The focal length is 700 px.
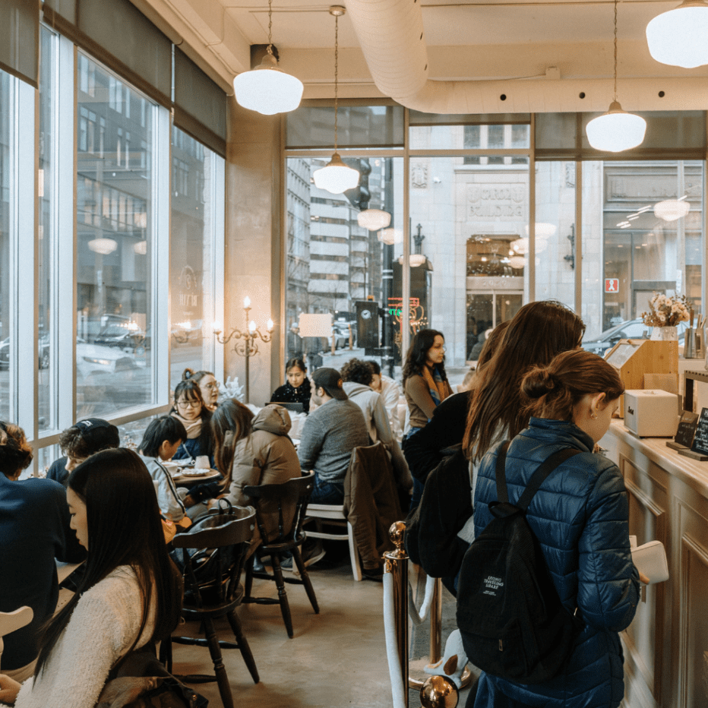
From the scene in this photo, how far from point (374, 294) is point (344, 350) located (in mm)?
686

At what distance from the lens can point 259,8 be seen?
6.06 m

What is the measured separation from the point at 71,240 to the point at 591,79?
4.74 meters

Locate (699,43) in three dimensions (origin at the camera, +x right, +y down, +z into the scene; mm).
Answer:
(1497, -1345, 3030)

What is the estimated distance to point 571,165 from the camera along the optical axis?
7.27 m

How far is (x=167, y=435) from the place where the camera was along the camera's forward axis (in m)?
3.72

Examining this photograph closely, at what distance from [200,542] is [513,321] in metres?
1.55

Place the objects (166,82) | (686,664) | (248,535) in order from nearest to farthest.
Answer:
(686,664) → (248,535) → (166,82)

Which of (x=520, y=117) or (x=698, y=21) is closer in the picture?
(x=698, y=21)

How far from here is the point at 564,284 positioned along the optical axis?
7.33m

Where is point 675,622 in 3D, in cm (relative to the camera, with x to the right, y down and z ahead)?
(97, 81, 208)

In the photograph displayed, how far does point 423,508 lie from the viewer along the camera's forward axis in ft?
6.61

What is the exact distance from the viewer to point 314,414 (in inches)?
185

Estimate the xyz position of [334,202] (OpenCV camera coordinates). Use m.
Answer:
(-0.21, -1.65, 7.64)

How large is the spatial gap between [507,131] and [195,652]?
5.95m

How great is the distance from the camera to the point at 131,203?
5.34 meters

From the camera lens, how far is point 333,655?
3.39m

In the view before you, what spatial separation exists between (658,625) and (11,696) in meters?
1.90

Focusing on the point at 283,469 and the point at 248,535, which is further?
the point at 283,469

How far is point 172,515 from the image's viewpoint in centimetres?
324

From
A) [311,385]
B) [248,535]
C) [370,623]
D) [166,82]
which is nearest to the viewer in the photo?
[248,535]

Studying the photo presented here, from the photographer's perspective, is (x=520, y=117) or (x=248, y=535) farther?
(x=520, y=117)

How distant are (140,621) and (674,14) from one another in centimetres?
312
